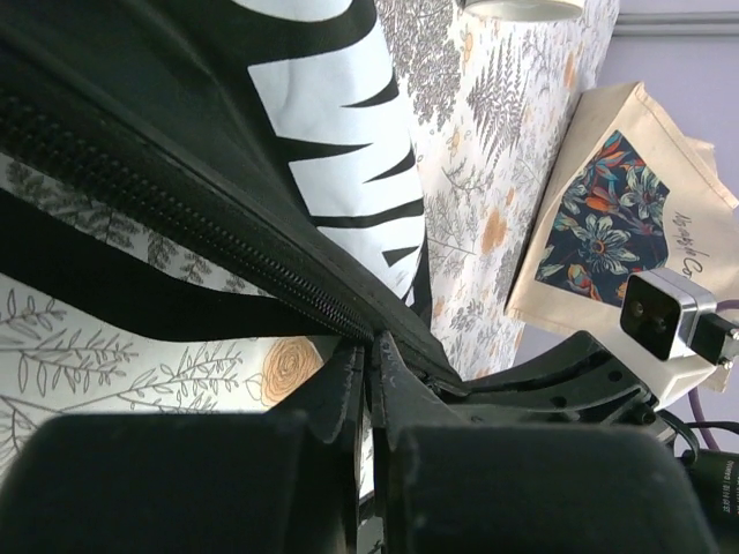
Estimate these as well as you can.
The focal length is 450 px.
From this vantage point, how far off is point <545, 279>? approximately 58.5 centimeters
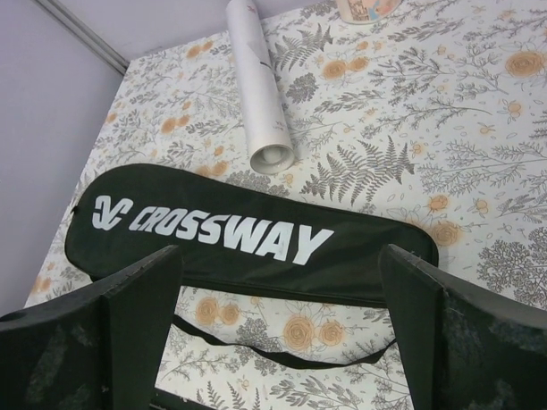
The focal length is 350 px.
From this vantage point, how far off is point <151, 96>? approximately 81.2 centimeters
